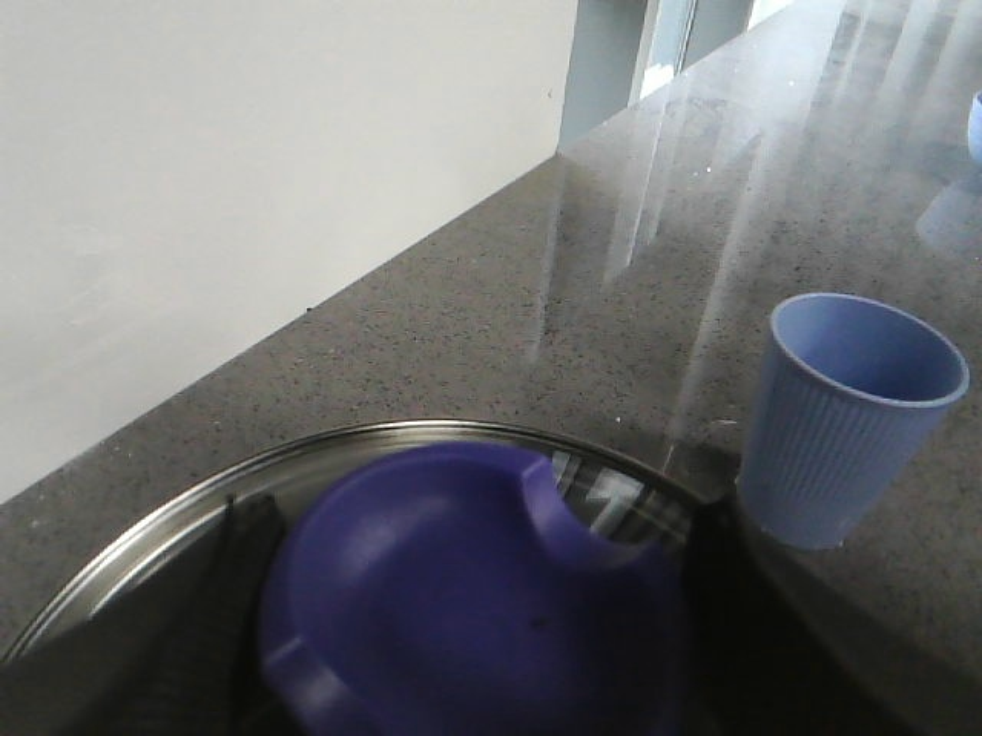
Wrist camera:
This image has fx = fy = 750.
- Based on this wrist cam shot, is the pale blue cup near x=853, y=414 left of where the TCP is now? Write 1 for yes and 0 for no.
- 0
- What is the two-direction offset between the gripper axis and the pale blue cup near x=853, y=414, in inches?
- right 6.1 in / down 2.8 in
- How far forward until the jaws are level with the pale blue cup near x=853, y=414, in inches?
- about 7.5 in
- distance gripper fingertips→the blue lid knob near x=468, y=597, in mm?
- about 7 mm
